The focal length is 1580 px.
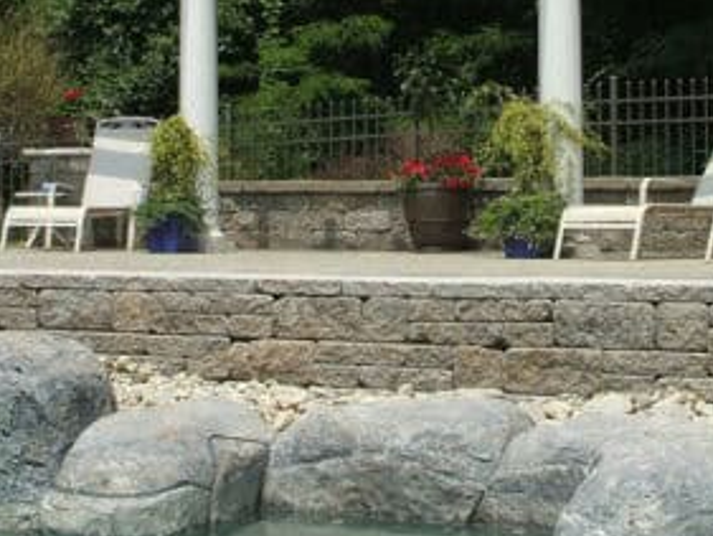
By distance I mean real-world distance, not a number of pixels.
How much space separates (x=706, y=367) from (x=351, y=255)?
390 cm

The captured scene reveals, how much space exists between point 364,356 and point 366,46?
12.0m

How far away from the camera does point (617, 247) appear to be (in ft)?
32.4

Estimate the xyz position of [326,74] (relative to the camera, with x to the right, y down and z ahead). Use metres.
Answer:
(-0.36, -2.27, 18.56)

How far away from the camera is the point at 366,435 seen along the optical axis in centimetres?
659

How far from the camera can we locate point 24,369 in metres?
6.84

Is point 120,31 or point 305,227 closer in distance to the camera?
point 305,227

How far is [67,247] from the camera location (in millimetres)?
11650

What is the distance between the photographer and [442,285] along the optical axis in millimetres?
7344

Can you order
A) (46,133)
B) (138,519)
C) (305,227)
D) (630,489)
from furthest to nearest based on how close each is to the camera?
1. (46,133)
2. (305,227)
3. (138,519)
4. (630,489)

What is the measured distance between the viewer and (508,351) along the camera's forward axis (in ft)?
23.6

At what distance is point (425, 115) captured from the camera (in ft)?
39.3

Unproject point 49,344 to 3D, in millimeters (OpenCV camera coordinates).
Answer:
(-1362, 335, 7121)

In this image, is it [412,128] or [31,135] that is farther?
[31,135]

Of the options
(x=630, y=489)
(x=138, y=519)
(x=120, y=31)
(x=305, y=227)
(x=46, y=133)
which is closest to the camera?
(x=630, y=489)

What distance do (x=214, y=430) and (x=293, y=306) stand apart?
1.17 meters

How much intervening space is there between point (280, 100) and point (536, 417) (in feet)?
37.0

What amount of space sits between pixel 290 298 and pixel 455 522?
1769 mm

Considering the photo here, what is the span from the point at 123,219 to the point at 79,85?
685 centimetres

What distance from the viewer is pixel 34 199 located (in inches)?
473

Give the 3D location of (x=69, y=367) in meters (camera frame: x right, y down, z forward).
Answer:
(-1.24, 0.43, 6.96)

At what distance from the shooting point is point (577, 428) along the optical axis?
20.6ft

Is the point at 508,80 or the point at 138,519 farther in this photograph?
the point at 508,80
